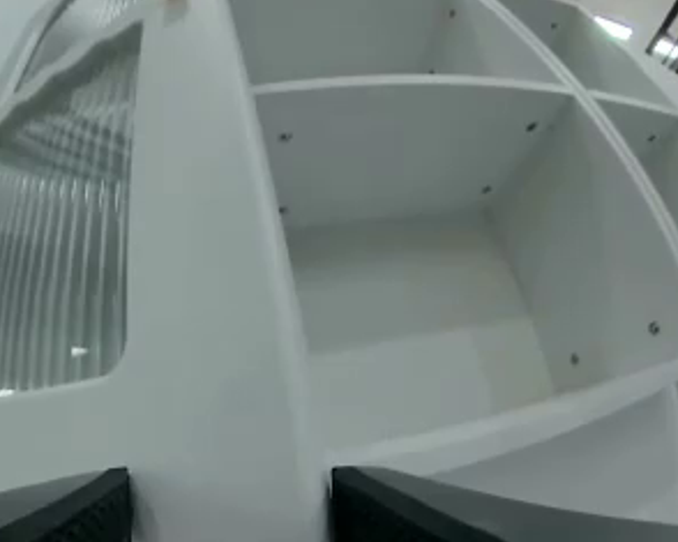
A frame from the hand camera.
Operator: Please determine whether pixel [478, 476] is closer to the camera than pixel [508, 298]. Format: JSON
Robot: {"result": true}
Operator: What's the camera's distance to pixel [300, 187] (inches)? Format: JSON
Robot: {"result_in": 17.2}
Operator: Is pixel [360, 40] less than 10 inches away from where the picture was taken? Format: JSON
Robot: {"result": false}
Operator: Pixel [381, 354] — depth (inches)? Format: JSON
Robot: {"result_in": 18.2}
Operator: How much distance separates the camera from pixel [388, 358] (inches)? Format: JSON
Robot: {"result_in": 18.1}
